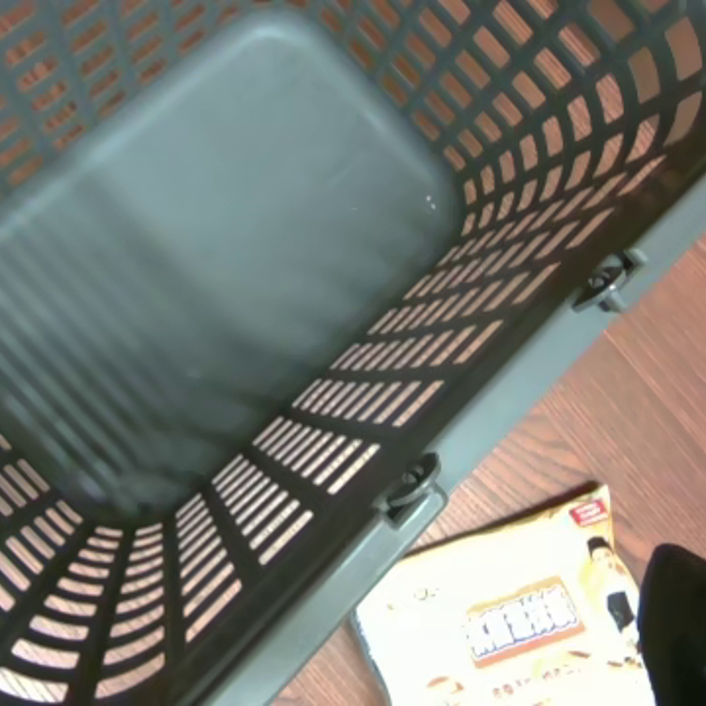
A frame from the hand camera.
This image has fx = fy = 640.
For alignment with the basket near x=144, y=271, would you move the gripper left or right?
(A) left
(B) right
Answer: A
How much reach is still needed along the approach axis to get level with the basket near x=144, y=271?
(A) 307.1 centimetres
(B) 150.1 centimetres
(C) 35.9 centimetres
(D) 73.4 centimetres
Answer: C
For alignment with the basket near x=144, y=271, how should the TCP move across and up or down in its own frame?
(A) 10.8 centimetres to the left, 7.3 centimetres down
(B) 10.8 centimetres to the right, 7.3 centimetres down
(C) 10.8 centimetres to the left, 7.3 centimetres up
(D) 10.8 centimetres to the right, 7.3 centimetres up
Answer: A
